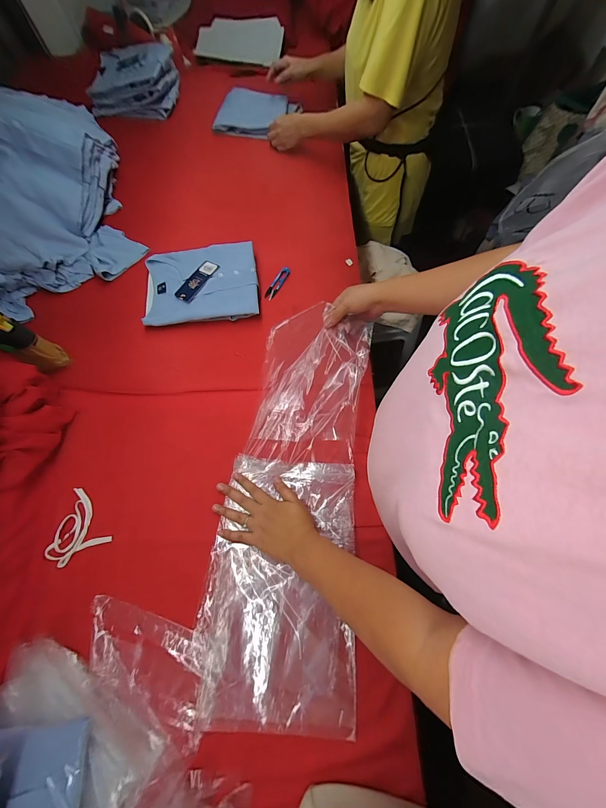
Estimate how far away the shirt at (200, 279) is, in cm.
70.7
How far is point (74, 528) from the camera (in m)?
0.523
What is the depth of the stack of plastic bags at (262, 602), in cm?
49.4
